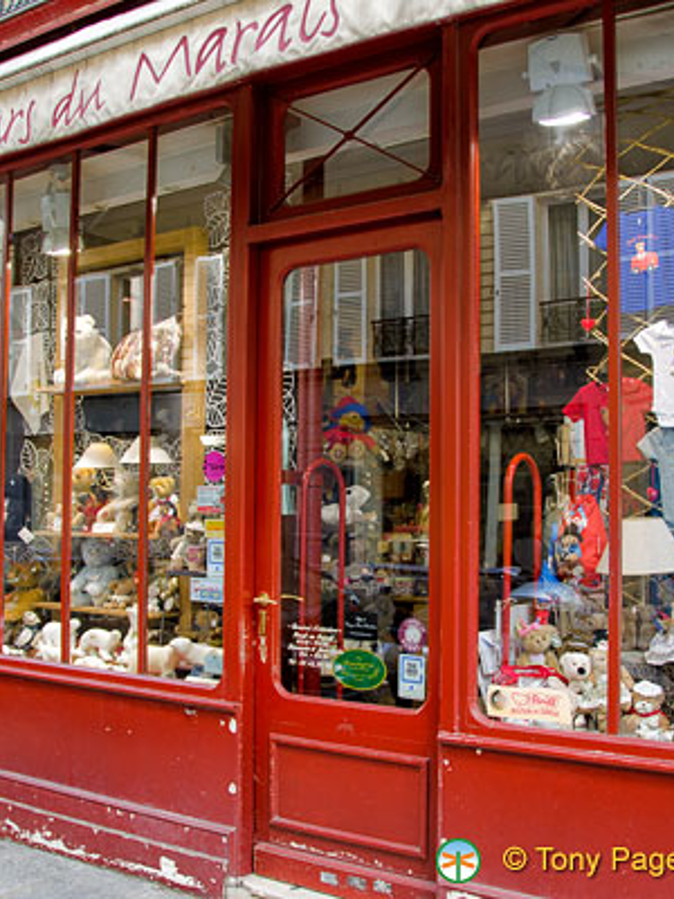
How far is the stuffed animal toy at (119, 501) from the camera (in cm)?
520.3
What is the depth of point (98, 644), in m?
5.160
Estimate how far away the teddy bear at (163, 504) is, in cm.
506.6
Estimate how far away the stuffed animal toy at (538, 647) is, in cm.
398.8
